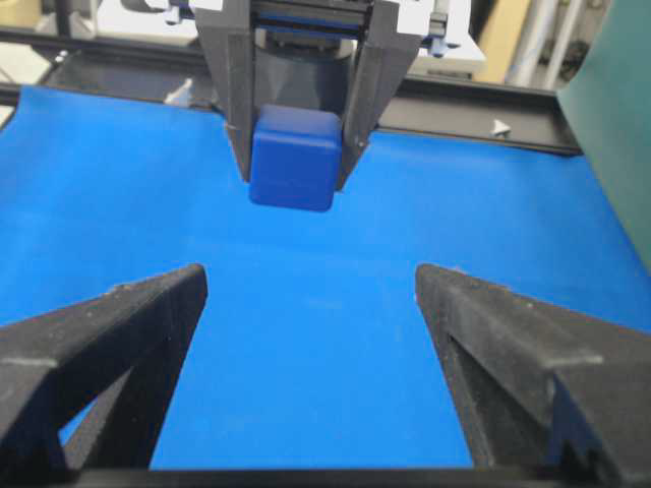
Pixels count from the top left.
Out of point column 177, row 454 and the black rail at pixel column 477, row 107, which one is the farther away? black rail at pixel column 477, row 107
Is it the case that point column 548, row 99 is closer to the camera than point column 298, row 223? no
What is the true 3D distance from point column 483, row 448 to point column 515, row 166, in cm? Number only. 69.2
Of point column 203, row 356 and point column 483, row 448, which is a longer way from the camera? point column 203, row 356
Depth of point column 515, row 166 from the viewer, in cm? Number only. 77.6
Can you tell how far point column 123, row 190 is from the camera, in cm? Number only. 63.5
